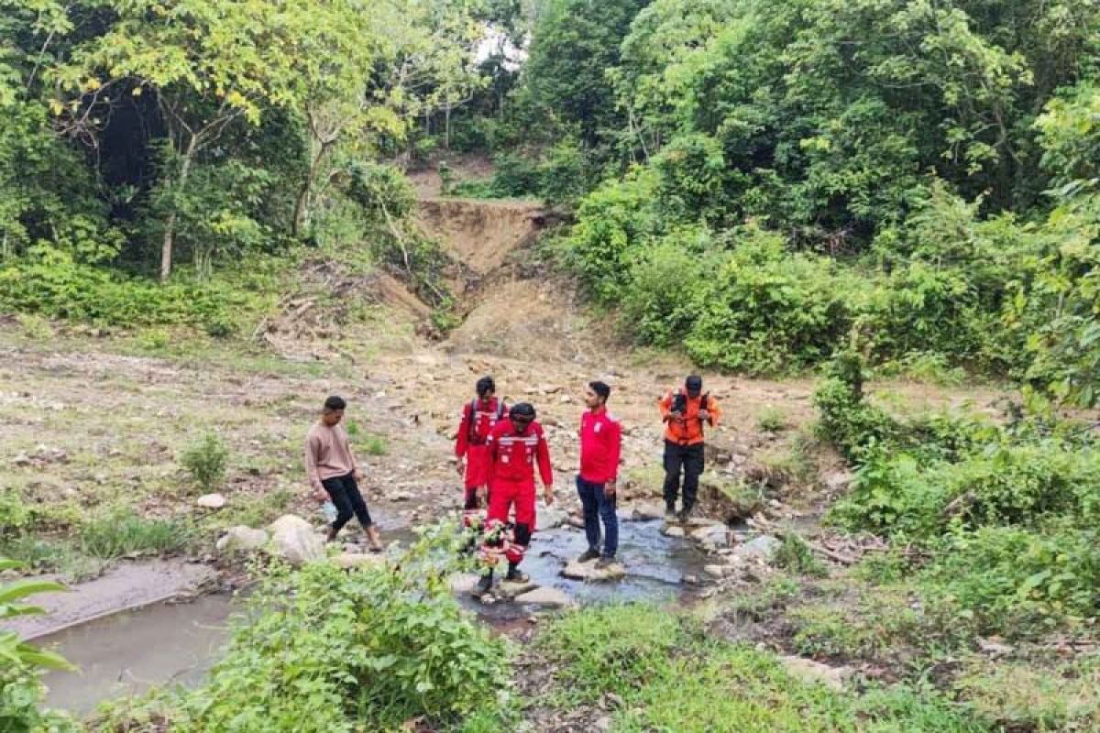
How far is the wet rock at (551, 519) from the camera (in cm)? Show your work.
Opposite edges: (536, 517), (568, 517)
Actual size ≈ 34.4 cm
Size in the image = 568 − 536 = 32 px
Focal length ≈ 790 px
Depth = focal length × actual size ÷ size in the image = 790 × 34.4 ÷ 32 = 849.2 cm
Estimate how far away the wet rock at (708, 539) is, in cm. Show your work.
Opposite edges: (691, 536), (731, 536)
Actual size ≈ 41.4 cm
Size in the image = 731 − 691 = 40 px
Depth = focal length × actual size ÷ size in the image = 790 × 41.4 ÷ 40 = 817.6 cm
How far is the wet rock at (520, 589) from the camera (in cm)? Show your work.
Opposite edges: (496, 588), (538, 588)
Actual size ≈ 34.9 cm
Size in the image = 538 − 496 = 42 px
Depth = focal length × actual size ÷ size in the image = 790 × 34.9 ÷ 42 = 656.5 cm
